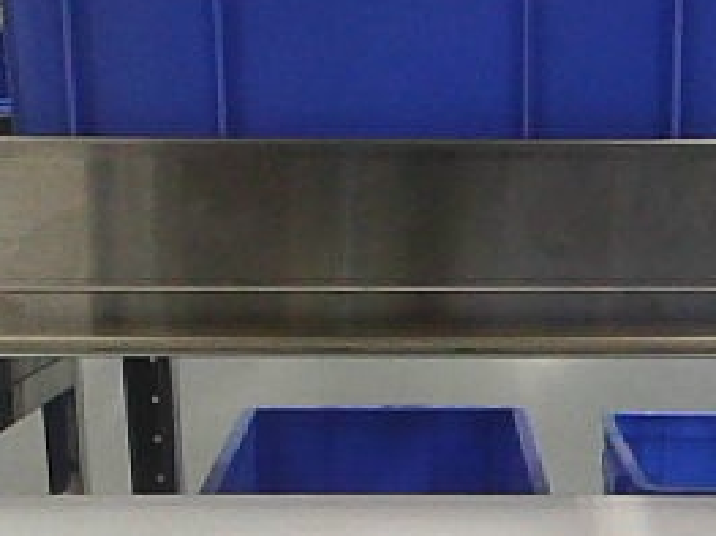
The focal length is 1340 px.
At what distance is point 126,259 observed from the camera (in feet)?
1.980

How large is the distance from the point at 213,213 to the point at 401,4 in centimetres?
12.3

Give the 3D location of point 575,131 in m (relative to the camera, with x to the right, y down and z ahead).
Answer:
(0.096, -0.060, 0.595)

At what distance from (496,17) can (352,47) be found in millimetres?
64

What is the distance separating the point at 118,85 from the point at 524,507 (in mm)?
265

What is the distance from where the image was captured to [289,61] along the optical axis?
1.962ft

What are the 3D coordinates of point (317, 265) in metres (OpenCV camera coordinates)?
(-0.018, -0.001, 0.599)

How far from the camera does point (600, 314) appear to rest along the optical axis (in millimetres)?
607

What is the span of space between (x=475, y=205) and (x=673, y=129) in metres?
0.094

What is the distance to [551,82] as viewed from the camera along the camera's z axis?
0.592m

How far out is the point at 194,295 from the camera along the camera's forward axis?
0.608m

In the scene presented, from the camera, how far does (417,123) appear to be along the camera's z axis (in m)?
0.600

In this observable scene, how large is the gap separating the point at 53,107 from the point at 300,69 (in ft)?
0.361

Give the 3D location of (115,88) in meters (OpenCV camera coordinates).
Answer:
(-0.106, -0.079, 0.604)

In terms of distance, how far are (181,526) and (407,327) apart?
0.137 metres

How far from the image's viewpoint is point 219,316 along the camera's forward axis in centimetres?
61.7

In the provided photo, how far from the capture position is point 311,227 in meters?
0.596

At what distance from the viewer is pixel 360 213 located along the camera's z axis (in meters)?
0.593
